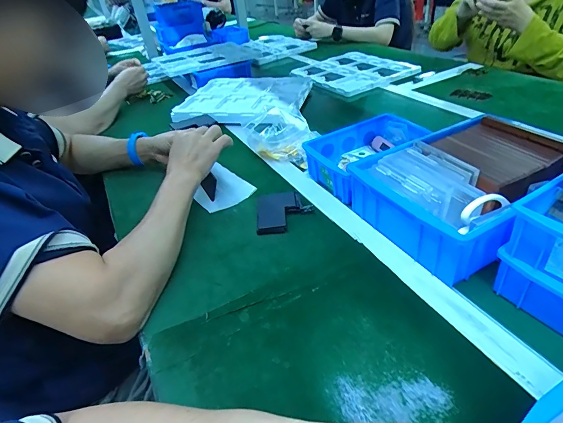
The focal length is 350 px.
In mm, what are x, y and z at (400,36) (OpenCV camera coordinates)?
(567, -830, 1678)

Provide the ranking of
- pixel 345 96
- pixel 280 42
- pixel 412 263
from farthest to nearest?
pixel 280 42, pixel 345 96, pixel 412 263

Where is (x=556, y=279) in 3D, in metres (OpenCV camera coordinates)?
(0.263, 0.064, 0.337)

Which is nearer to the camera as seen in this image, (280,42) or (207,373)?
(207,373)

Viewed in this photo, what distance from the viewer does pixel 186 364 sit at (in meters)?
0.371

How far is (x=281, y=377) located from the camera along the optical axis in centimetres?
35.2

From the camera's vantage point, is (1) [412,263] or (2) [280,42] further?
(2) [280,42]

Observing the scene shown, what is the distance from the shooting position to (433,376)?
0.335 meters

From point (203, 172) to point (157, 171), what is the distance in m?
0.186

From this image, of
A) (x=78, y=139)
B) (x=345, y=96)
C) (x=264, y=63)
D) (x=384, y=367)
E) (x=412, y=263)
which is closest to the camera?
(x=384, y=367)

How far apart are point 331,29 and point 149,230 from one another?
150.3 cm

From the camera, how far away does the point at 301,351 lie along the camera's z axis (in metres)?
0.369

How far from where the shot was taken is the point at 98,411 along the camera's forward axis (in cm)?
27.9

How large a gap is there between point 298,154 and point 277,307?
0.353 metres

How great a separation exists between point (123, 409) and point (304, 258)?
26.9 centimetres

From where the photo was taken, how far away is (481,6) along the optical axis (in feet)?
3.309

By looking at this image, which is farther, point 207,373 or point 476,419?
point 207,373

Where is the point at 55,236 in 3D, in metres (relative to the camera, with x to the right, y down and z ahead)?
(-0.232, 0.025, 0.361)

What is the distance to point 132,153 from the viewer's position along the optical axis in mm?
734

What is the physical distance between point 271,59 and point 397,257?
3.914 ft

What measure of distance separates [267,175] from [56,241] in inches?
15.59

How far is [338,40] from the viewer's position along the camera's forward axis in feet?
5.113

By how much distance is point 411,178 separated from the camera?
475 mm
